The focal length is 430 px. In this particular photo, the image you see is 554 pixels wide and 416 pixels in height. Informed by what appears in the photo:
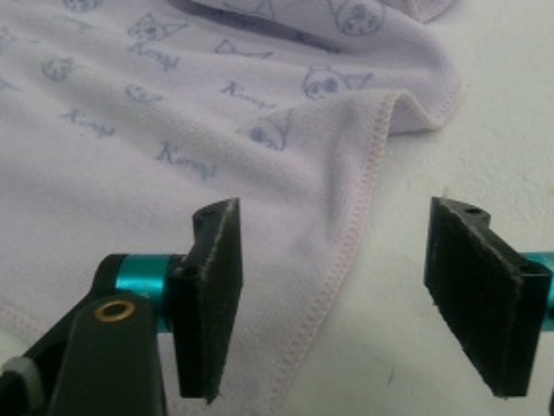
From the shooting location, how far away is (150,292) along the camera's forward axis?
7.6 centimetres

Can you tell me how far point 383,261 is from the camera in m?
0.142

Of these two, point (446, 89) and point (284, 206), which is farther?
point (446, 89)

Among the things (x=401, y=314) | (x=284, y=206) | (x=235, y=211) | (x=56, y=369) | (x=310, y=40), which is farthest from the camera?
(x=310, y=40)

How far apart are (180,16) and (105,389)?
22.2cm

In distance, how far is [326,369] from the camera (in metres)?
0.121

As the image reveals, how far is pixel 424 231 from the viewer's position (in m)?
0.149

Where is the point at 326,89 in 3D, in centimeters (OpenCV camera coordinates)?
(2.2, -5.2, 19.0)

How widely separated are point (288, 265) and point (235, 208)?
0.047 meters

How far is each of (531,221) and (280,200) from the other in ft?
0.297

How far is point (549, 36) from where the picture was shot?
22.4cm

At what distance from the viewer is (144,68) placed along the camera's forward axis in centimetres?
20.7

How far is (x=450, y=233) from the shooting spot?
89mm

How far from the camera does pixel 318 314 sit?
0.431ft

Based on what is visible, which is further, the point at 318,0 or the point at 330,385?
the point at 318,0

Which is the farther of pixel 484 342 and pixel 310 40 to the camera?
pixel 310 40

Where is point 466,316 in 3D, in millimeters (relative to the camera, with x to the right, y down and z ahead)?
(37, 21, 83)

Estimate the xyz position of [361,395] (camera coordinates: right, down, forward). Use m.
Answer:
(0.023, 0.052, 0.116)

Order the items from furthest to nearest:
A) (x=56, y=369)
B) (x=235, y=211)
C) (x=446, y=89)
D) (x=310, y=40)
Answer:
(x=310, y=40), (x=446, y=89), (x=235, y=211), (x=56, y=369)

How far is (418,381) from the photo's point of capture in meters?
0.118

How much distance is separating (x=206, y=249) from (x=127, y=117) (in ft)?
0.418

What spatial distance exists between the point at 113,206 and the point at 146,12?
13.0 cm
